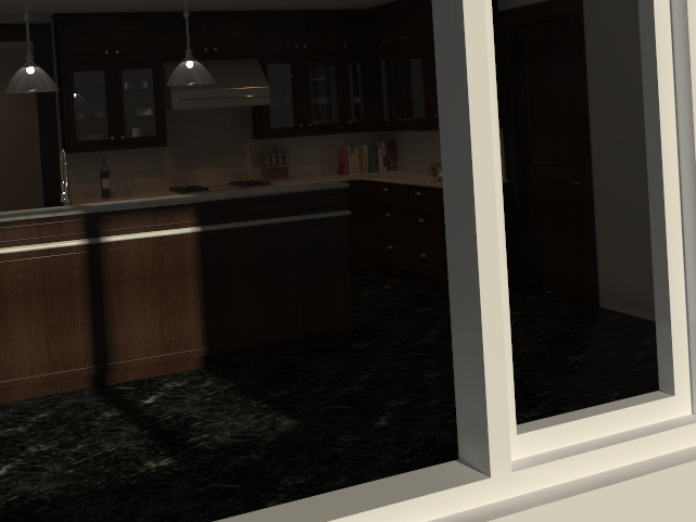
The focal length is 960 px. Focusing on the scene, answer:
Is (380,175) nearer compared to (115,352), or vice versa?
(115,352)

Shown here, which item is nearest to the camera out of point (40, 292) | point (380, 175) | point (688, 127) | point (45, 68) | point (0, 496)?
point (688, 127)

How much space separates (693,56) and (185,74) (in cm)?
403

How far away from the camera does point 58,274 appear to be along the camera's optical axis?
5757mm

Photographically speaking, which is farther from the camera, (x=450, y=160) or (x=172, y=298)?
(x=172, y=298)

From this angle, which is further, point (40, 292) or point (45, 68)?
point (45, 68)

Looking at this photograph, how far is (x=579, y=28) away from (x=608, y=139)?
33.8 inches

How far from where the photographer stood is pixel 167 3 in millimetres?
8136

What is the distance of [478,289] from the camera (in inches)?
95.0

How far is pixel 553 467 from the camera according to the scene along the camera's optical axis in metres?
2.56

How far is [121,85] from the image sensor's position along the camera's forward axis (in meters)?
8.67

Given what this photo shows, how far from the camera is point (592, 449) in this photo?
103 inches

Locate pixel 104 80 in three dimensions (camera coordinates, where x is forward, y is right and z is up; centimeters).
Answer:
(862, -221, 163)

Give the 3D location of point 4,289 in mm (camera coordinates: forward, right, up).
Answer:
(5651, -1973, -152)

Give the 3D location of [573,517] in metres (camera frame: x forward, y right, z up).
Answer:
(2.50, 0.57, -0.64)

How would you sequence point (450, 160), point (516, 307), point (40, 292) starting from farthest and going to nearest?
point (516, 307), point (40, 292), point (450, 160)

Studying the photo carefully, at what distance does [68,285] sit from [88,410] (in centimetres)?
76

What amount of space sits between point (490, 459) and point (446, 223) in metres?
0.60

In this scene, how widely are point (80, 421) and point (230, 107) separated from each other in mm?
4701

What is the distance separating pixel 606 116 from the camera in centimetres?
681

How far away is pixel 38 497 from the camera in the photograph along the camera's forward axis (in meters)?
4.34

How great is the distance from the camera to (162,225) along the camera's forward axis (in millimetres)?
5957

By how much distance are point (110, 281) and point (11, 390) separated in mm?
823
